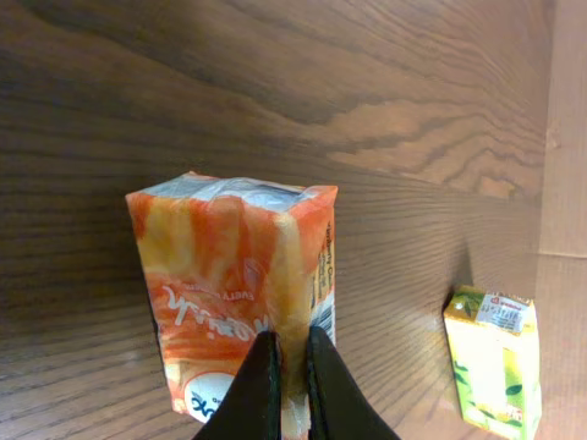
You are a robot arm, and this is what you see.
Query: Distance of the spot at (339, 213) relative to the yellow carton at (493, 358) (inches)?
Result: The distance is about 7.6 inches.
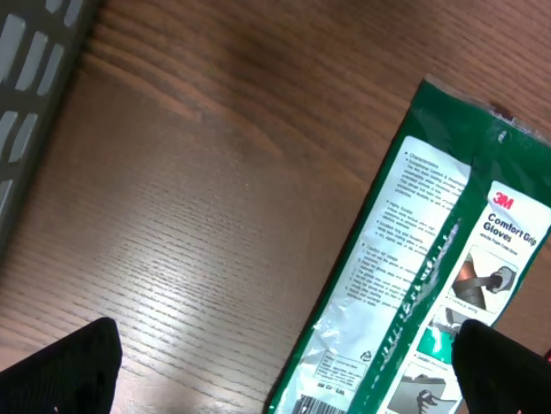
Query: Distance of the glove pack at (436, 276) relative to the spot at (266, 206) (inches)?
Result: The distance is about 5.0 inches.
